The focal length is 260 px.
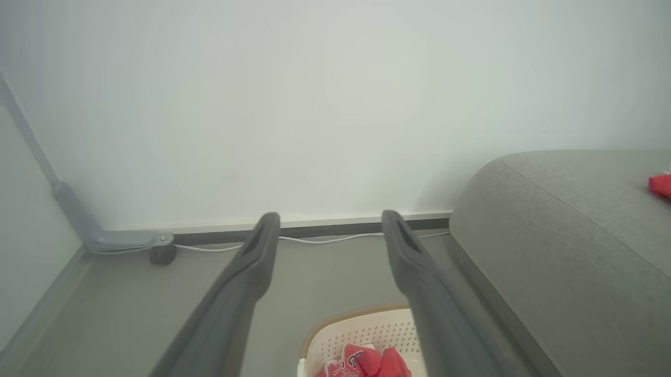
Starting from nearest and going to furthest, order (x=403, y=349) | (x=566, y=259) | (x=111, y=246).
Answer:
(x=566, y=259) → (x=403, y=349) → (x=111, y=246)

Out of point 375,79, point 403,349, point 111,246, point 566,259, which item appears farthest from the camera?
point 111,246

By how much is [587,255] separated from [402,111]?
444mm

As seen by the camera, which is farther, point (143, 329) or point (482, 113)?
point (482, 113)

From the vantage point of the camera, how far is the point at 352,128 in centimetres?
62.0

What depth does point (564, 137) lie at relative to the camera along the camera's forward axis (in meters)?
0.744

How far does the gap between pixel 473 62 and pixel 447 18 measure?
119mm

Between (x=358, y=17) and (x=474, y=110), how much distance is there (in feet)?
1.204

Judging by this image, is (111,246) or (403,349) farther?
(111,246)

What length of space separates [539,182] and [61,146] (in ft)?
3.260

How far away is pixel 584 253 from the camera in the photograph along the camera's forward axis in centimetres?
37.4

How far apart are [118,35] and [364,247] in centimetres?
73.9

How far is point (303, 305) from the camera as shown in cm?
60.7

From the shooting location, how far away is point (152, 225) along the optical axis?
685mm

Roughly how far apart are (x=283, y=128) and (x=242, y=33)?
0.199 metres

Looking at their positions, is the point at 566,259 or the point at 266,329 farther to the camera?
the point at 266,329

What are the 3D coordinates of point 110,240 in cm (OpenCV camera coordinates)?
(-57.8, 10.6, 62.6)

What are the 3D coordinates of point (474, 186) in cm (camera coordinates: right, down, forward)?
(33.0, -3.1, 61.1)

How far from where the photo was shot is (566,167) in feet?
1.602

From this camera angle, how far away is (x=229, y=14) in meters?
0.449

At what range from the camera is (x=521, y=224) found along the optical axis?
475 millimetres

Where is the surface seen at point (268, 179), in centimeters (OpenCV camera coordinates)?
(-17.7, -5.1, 66.3)

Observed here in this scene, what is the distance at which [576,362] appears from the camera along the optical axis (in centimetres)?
36.9
